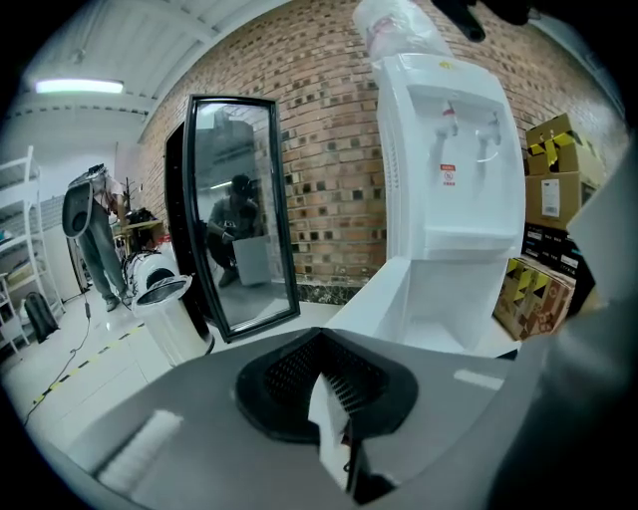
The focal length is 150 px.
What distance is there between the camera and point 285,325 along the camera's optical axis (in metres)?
0.68

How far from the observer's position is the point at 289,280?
2.209 feet

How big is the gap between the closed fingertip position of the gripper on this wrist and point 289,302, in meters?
0.65

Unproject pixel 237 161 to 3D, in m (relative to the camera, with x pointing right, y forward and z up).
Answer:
(-0.311, 0.490, 0.359)

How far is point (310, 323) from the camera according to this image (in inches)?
26.93

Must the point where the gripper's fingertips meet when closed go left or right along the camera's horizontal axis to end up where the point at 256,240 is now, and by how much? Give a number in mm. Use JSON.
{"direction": "left", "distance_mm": 262}

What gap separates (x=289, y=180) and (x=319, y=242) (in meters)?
0.36

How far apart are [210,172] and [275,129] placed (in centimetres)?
31.6

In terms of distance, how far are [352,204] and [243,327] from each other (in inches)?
29.05

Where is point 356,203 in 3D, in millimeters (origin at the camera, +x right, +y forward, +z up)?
(175, 654, 230)

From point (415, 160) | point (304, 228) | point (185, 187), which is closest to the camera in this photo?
point (415, 160)

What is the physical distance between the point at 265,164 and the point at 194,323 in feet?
2.37

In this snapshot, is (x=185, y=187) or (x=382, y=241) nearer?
(x=185, y=187)

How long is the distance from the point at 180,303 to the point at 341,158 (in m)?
0.90

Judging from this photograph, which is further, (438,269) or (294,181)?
(294,181)

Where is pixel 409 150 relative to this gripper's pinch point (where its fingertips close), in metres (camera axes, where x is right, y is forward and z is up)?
(0.154, 0.102, 0.237)

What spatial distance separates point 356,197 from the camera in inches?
25.43

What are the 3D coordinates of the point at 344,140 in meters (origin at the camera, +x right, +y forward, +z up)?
(0.120, 0.583, 0.514)

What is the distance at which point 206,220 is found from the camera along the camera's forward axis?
18.17 inches

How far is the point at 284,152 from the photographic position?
685 mm

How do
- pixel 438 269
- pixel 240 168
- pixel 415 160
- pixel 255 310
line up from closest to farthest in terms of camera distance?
pixel 415 160 < pixel 438 269 < pixel 240 168 < pixel 255 310

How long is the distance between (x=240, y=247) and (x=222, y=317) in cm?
29.9

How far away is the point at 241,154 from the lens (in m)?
0.49

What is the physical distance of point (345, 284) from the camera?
785mm

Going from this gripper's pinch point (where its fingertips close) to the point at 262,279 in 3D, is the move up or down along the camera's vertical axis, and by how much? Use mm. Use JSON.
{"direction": "down", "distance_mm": 59}

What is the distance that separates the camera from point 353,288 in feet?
2.51

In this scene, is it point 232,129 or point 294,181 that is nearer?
point 232,129
